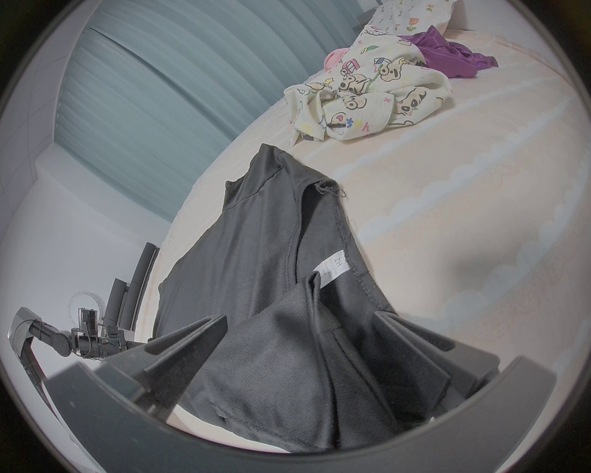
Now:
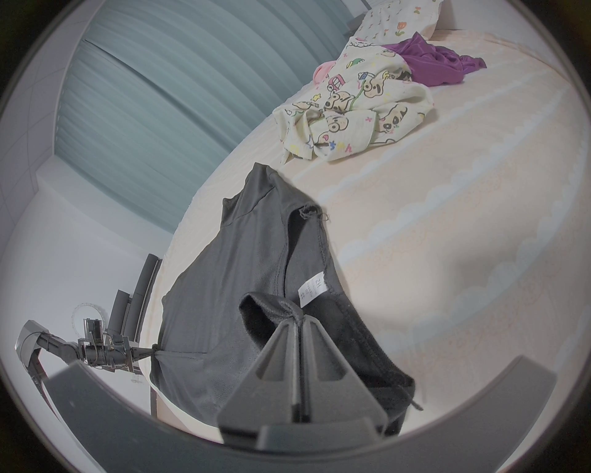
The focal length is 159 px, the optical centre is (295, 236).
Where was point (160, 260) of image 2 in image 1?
[158, 249]
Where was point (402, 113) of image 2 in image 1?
[420, 96]
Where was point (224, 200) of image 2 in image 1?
[227, 183]
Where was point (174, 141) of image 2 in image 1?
[176, 129]
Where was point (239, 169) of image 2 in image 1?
[243, 154]
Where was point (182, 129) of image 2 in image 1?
[184, 116]
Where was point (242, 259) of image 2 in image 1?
[246, 241]
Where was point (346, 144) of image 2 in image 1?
[363, 122]
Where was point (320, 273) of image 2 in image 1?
[340, 252]
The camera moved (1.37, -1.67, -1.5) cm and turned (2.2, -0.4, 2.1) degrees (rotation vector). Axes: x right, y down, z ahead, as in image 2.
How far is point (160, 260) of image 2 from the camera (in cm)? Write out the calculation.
In image 1: (158, 249)
Lens distortion: too large to triangulate
Depth ≈ 182.5 cm
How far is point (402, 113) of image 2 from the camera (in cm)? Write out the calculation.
In image 1: (420, 96)
Lens distortion: too large to triangulate
Depth ≈ 12.7 cm
